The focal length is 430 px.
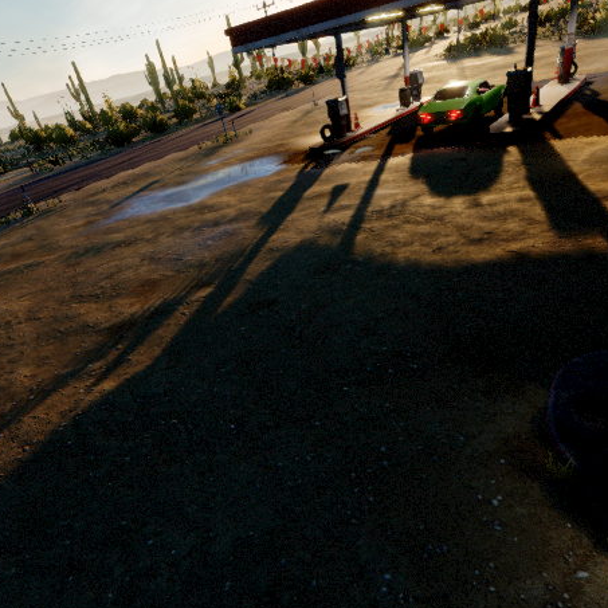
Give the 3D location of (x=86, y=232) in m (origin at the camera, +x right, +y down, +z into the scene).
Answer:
(-7.31, -2.31, 14.71)

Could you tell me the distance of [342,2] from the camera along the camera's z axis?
14471 millimetres

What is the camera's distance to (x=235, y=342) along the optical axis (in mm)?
6932

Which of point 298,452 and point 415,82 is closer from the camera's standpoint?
point 298,452

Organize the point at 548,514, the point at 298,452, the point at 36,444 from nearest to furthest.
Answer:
the point at 548,514 < the point at 298,452 < the point at 36,444

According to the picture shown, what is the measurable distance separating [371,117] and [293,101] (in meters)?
15.5

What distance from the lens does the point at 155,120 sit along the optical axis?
3603 cm

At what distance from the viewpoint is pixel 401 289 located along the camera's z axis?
7.30 m

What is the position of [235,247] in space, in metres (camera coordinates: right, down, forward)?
(-1.67, -1.31, 10.63)

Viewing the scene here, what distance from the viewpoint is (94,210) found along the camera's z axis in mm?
17265

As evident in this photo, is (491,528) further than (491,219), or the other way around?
(491,219)

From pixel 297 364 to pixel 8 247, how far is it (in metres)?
13.5

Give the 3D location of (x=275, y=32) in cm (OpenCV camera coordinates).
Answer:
(-100, -948, 1628)

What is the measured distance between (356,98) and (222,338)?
94.9ft

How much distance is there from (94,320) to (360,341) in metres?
5.64

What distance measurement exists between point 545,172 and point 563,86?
12.3 m

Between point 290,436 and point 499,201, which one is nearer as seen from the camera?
point 290,436

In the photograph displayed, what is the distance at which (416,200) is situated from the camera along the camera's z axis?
36.0 feet

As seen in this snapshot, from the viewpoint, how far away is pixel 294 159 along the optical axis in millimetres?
18791

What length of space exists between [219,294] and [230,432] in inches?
156

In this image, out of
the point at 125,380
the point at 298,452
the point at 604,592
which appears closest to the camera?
the point at 604,592

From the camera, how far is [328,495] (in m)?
4.03

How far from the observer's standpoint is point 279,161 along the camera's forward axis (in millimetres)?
18792
